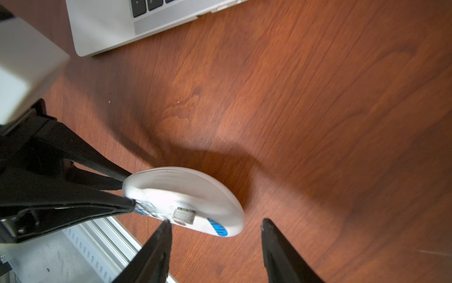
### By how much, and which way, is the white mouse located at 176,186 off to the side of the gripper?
3.4 cm left

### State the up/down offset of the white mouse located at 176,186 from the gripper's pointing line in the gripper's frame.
0.3 cm up

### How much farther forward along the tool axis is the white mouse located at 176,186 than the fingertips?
Approx. 3.1 cm

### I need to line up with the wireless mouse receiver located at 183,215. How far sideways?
2.8 cm left

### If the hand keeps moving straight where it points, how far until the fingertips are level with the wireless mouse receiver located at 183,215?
Approx. 2.0 cm

